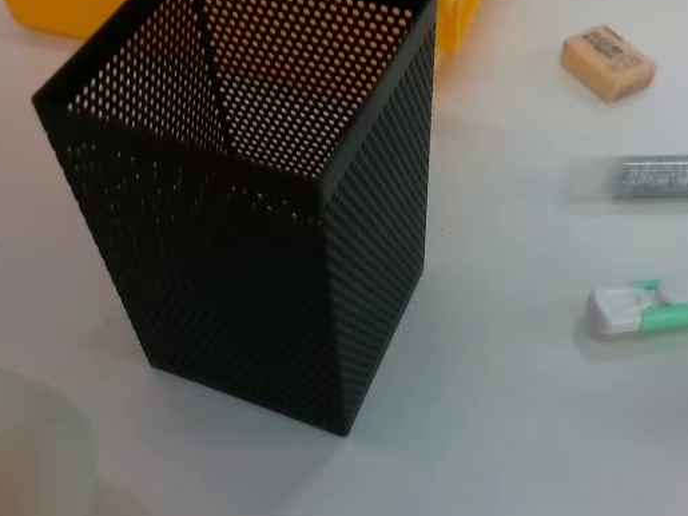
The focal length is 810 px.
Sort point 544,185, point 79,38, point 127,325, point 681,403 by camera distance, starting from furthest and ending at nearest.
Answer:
1. point 79,38
2. point 544,185
3. point 127,325
4. point 681,403

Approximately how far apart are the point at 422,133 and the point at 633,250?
10.6 cm

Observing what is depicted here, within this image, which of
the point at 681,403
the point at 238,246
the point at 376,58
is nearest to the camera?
the point at 238,246

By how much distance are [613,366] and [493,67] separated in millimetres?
153

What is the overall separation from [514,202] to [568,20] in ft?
0.377

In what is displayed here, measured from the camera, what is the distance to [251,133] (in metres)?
0.263

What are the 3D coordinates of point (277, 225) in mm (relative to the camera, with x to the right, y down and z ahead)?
(-15, -7, 180)

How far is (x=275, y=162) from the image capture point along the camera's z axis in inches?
10.60

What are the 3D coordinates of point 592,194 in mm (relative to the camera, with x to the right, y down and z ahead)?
(92, -23, 306)

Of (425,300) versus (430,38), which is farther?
(425,300)

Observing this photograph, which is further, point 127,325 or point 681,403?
point 127,325

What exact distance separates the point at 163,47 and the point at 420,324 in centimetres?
12.0

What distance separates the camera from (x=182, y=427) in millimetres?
253

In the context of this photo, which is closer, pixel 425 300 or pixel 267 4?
pixel 267 4

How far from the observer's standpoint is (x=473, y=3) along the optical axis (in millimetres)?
333

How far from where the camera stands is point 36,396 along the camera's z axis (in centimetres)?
24.0

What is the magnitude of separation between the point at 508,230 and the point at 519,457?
8.9 cm

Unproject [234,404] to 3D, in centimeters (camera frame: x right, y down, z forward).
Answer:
(-3.5, 4.7, 25.6)

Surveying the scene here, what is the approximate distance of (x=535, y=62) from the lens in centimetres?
35.6

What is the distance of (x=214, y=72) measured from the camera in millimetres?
250

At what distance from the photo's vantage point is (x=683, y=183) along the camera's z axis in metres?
0.295

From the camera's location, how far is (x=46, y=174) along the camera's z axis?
1.074ft

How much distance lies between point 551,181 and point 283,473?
151mm
